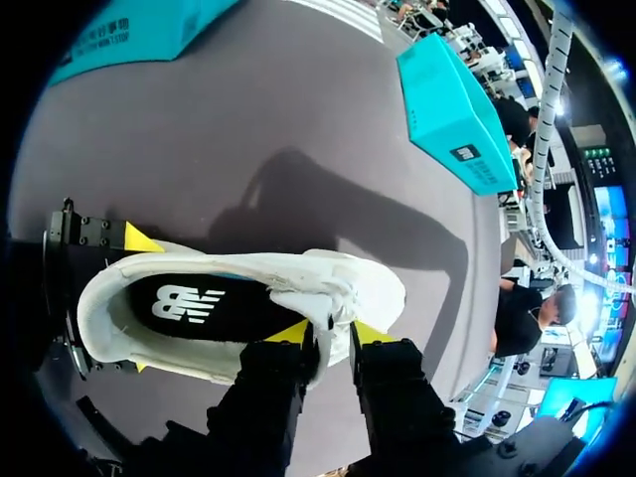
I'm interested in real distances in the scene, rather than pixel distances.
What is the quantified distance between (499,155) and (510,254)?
0.785m

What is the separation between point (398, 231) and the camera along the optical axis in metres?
0.302

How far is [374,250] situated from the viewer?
0.900ft

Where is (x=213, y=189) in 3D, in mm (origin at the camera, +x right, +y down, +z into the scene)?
(-115, -53, 174)

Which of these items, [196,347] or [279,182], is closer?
[196,347]

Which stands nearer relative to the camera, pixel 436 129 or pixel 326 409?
pixel 326 409

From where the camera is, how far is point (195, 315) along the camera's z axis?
13.0 centimetres

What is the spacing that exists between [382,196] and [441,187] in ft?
0.633

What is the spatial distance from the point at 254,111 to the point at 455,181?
453 mm

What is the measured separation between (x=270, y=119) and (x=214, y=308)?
206mm

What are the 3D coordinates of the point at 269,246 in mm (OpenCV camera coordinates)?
(-62, 3, 203)

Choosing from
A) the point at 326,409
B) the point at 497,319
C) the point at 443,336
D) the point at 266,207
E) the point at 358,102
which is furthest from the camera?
the point at 497,319

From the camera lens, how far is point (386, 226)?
0.288 m

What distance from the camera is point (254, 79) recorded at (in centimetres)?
19.1

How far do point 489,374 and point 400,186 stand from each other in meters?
4.663

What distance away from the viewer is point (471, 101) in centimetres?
43.7

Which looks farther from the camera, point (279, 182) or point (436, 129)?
point (436, 129)

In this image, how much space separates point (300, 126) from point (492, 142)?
336mm

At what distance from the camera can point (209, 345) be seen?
0.120 m

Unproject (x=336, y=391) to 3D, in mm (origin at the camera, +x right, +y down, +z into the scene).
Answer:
(6, 199, 234)

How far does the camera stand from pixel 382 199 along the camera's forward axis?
286mm

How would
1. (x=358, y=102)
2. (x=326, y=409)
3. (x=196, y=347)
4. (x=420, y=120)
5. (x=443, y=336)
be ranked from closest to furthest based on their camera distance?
(x=196, y=347)
(x=326, y=409)
(x=358, y=102)
(x=420, y=120)
(x=443, y=336)

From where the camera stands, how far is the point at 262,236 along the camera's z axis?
20.0 cm
